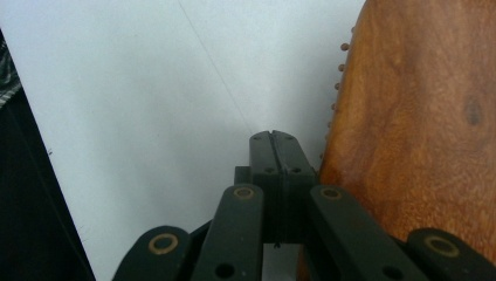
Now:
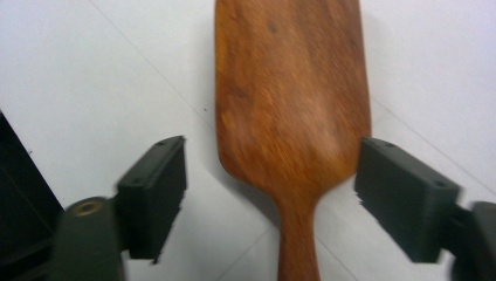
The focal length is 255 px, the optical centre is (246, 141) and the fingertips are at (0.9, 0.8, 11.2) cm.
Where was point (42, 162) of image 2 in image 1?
[62, 170]
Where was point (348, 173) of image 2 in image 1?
out of view
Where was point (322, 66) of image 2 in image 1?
out of view
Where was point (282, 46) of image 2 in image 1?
[481, 156]
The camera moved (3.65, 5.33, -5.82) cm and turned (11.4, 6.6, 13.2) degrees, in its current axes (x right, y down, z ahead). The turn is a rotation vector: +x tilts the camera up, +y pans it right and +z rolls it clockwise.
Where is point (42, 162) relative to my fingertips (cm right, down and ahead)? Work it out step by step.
Match in image 1: (62, 170)
Lens distortion: small
Corrected for the turn = (62, 170) rotated by (-11.4, -6.6, -13.2) degrees = (19, 282)
Parallax in y = 282 - 162 = 120 px
Pixels from centre = 282 - 141 = 141 px
Depth = (focal length × move down - pixels from centre × move ahead) / parallax = (255 × 5.33 - 141 × (-5.82)) / 120 = (1359.15 - (-820.62)) / 120 = 2179.77 / 120 = 18.2 cm
Right of the camera ≈ -14.8 cm
Down from the camera ≈ 1.5 cm
Offset = (right, down, depth) - fingertips = (-14.8, 1.5, 18.2) - (0.9, 0.8, 11.2) = (-15.7, 0.7, 7.0) cm
Is that point where the fingertips would close? no
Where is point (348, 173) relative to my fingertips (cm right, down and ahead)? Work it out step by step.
Match in image 1: out of view, so can't triangulate
Estimated depth ≈ 12.3 cm
Right of the camera = (x - centre x) × depth / focal length = (348 - 246) × 12.3 / 255 = 4.9 cm
Down from the camera = (y - centre y) × depth / focal length = (173 - 141) × 12.3 / 255 = 1.5 cm
Offset = (right, down, depth) - fingertips = (4.9, 1.5, 12.3) - (0.9, 0.8, 11.2) = (4.0, 0.7, 1.1) cm
Is that point where the fingertips would close? maybe
